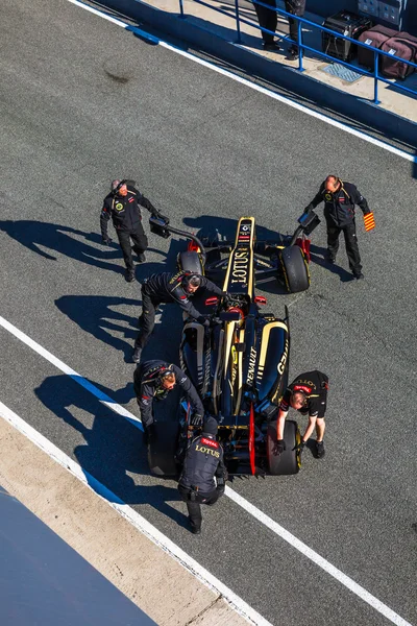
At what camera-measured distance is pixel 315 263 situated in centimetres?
1405

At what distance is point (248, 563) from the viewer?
1066 cm

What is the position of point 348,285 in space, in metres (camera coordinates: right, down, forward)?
(2.10, -0.41, 13.67)

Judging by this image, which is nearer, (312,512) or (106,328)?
(312,512)

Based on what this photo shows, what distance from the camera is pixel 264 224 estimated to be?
1470 centimetres

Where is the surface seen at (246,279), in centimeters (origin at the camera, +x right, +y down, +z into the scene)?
(53, -47, 1270)

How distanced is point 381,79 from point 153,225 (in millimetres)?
5464

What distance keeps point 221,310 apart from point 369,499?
3.12 metres

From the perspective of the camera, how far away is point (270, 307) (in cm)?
1345

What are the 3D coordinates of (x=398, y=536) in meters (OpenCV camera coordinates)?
(2.23, 2.63, 10.70)

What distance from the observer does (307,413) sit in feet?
36.9

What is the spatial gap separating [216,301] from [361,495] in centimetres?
336

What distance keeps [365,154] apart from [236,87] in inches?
126

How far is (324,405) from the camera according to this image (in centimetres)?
1088

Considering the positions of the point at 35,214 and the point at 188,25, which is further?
the point at 188,25

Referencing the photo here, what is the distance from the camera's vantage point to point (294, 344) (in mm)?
12875

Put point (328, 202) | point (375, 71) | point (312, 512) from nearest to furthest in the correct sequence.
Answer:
point (312, 512), point (328, 202), point (375, 71)

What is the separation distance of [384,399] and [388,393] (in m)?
0.11

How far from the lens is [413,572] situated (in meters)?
10.4

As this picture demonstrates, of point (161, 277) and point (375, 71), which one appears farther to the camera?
point (375, 71)

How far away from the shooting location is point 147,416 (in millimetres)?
11148

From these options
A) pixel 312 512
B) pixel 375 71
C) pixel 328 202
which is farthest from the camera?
pixel 375 71

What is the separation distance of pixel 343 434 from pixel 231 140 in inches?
262
